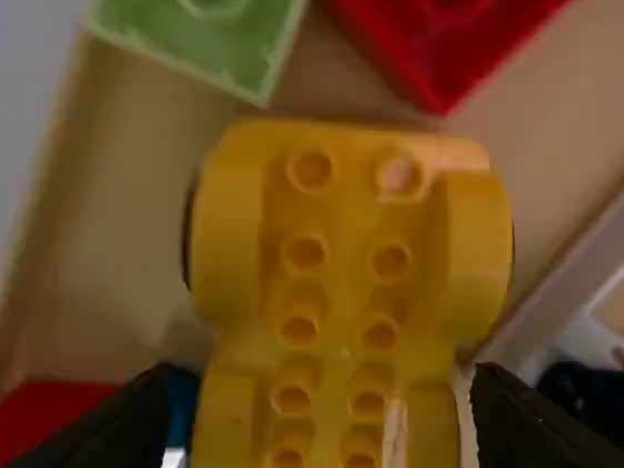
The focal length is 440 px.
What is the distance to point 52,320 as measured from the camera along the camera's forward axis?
11.5 centimetres

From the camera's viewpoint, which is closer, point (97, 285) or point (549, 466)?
point (549, 466)

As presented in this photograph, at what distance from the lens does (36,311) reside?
11.4 centimetres

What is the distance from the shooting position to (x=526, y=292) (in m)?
0.11

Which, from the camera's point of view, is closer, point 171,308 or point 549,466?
point 549,466

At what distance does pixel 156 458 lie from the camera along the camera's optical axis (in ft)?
0.28

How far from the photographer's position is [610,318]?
0.11 meters

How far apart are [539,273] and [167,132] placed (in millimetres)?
98

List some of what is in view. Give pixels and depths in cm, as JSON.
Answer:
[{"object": "pale green block", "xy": [205, 27], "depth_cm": 7.3}]

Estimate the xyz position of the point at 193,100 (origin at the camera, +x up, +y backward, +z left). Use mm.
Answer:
(30, -98, 27)

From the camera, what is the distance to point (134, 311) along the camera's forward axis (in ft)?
0.38

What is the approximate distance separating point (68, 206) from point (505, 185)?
106 mm

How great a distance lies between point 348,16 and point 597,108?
2.52 inches

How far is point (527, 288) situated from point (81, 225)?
0.372 feet

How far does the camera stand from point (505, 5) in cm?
7.1

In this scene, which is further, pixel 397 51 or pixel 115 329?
pixel 115 329

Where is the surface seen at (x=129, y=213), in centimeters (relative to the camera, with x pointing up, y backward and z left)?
(0.5, -10.7, 4.4)

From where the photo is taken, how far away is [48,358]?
4.66 inches
